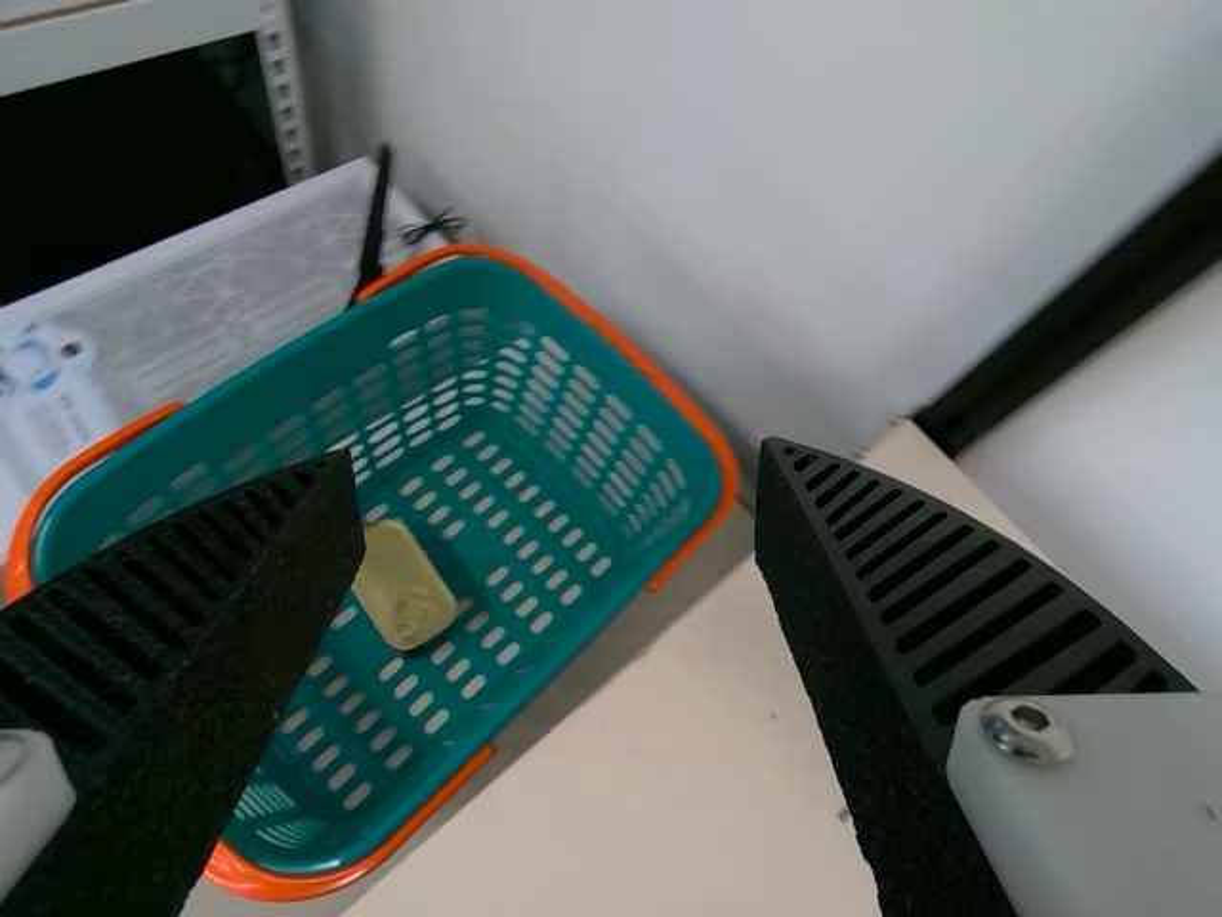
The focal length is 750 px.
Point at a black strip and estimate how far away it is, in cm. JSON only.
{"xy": [1173, 247], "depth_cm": 34.7}
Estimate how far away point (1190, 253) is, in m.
0.345
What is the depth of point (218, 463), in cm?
47.0
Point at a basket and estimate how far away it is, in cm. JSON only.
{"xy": [554, 472], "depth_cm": 67.8}
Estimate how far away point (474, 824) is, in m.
0.345
